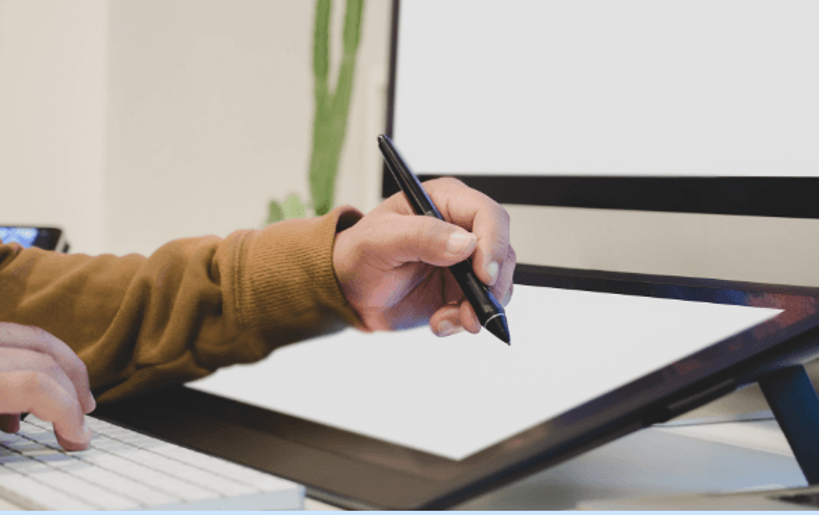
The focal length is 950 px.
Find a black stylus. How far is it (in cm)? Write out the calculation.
Position in the image: (462, 269)
Opposite edges: (378, 137), (507, 342)
Size in the image = √((507 − 378)² + (342 − 137)²) = 242 px
Physical size ≈ 14.8 cm
Depth = focal length × physical size / size in the image = 950 × 14.8 / 242 = 58.1 cm
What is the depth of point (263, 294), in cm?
70.7
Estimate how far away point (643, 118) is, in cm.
65.8
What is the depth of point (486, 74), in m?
0.765
